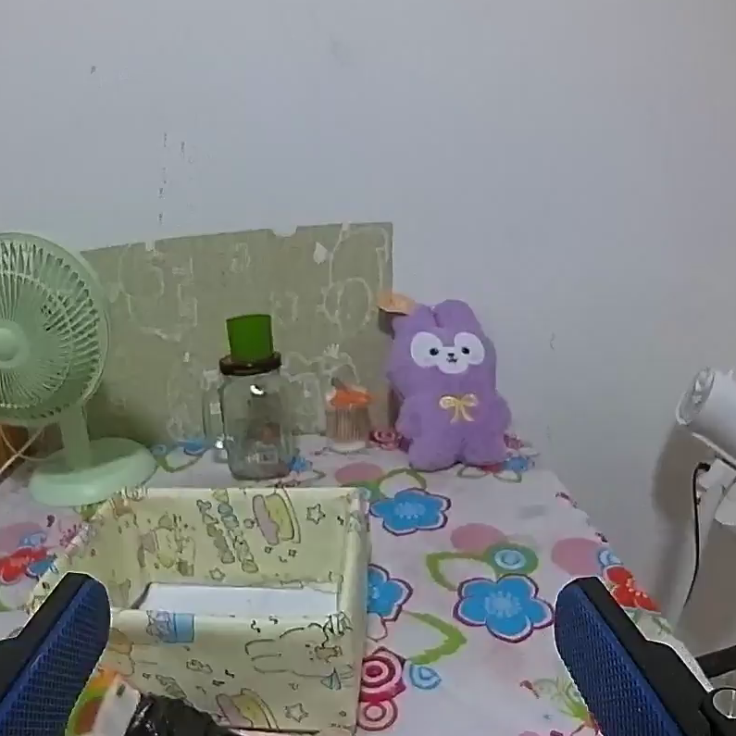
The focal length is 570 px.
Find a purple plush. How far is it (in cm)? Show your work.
Location: (440, 367)
Endpoints: (398, 393), (495, 378)
Size in the image = √((495 − 398)² + (393 − 378)²) = 98 px
Actual size ≈ 12.2 cm
Distance from the camera = focal length × actual size ÷ size in the image = 570 × 12.2 ÷ 98 = 71.0 cm
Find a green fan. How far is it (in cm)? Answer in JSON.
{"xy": [18, 317], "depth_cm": 50.9}
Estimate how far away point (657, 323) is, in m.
0.76
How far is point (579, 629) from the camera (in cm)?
9.7
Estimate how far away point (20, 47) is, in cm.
59.6
